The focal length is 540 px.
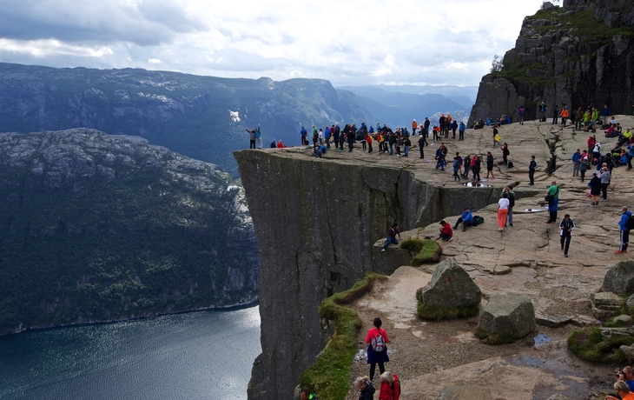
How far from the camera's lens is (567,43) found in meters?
69.1

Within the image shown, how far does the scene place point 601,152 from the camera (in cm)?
4234

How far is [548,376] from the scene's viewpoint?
1447cm

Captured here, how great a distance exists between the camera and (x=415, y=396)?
1418 centimetres

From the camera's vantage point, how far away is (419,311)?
62.3 feet

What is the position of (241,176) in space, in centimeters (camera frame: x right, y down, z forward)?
(-668, -205, 4803)

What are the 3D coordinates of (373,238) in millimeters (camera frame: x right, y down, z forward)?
(4254, 2935, 41031)

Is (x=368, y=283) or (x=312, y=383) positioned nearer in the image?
(x=312, y=383)

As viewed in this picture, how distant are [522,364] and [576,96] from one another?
59.2 m

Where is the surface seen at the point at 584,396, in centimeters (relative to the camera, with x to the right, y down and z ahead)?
(662, 484, 1334)

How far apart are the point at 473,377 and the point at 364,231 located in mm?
26458

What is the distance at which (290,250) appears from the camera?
46094mm

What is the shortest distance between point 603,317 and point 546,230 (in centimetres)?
1095

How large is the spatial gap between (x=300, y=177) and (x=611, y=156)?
22894 mm

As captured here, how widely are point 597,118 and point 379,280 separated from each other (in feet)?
134

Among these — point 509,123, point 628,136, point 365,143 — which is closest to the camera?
point 628,136

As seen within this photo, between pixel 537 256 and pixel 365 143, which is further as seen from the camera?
pixel 365 143

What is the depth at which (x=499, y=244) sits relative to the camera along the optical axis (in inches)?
1045

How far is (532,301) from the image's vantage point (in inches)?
783

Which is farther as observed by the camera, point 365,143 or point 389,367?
point 365,143

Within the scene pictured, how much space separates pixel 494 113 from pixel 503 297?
58440mm

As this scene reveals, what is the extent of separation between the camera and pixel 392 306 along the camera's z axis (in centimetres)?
2003

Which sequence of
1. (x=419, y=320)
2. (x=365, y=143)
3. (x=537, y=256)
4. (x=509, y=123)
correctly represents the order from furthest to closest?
(x=509, y=123)
(x=365, y=143)
(x=537, y=256)
(x=419, y=320)
